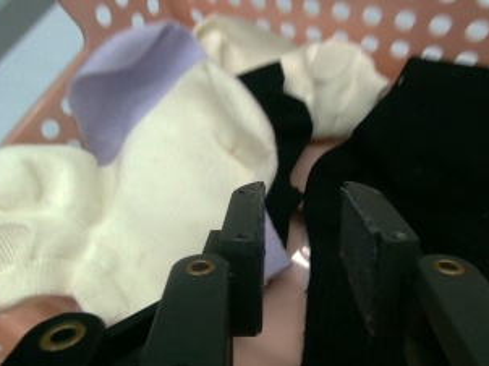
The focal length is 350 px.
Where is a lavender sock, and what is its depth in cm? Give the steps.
Position in the image: (128, 73)
Opposite edges: (79, 132), (175, 24)
Size in the image = √((175 − 79)² + (132 − 24)²) = 144 px
True size ≈ 7.1 cm
Distance = focal length × true size ÷ size in the image = 350 × 7.1 ÷ 144 = 17.3 cm
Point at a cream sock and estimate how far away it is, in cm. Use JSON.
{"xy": [120, 201], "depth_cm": 15.2}
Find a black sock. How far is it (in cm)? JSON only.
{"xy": [452, 162], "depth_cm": 14.3}
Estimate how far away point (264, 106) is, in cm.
16.1
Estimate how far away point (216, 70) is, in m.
0.147
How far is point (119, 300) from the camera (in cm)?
12.9
